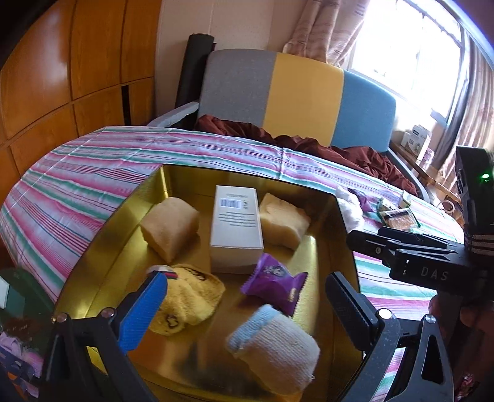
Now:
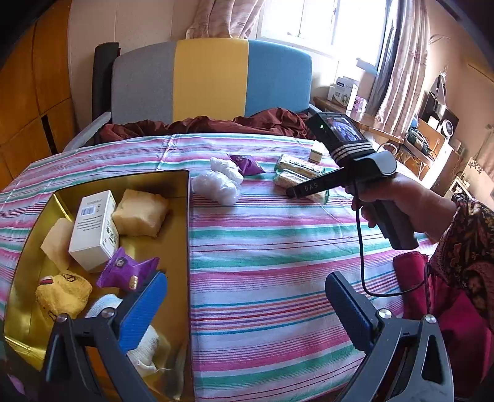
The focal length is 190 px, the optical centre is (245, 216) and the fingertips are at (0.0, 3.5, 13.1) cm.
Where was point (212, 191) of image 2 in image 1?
[347, 220]
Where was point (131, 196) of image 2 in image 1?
[274, 202]
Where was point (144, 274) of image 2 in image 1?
[297, 288]
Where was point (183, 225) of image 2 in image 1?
[316, 246]
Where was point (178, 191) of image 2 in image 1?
[321, 211]
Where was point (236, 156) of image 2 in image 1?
[354, 191]
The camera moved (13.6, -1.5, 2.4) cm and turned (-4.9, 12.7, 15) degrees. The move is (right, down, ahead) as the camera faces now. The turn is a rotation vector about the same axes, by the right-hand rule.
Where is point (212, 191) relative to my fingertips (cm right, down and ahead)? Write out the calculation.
Same point in image 1: (347, 220)
Lens distortion: too large to triangulate
Estimated depth ≈ 27.0 cm
Right of the camera = (x - centre x) · depth / focal length = (212 - 245) · 27.0 / 190 = -4.7 cm
Down from the camera = (y - centre y) · depth / focal length = (191 - 216) · 27.0 / 190 = -3.6 cm
From the fingertips = (right, down, depth) - fingertips = (-4.7, -3.6, 27.0) - (0.0, 3.5, 13.1) = (-4.7, -7.1, 13.9) cm
Between the fingers? no
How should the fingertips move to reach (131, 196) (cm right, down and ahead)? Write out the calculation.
Same point in image 1: (274, 202)
Lens distortion: too large to triangulate
Estimated depth ≈ 23.6 cm
Right of the camera ≈ -16.3 cm
Down from the camera ≈ -2.9 cm
From the fingertips = (right, down, depth) - fingertips = (-16.3, -2.9, 23.6) - (0.0, 3.5, 13.1) = (-16.3, -6.4, 10.5) cm
Between the fingers? no
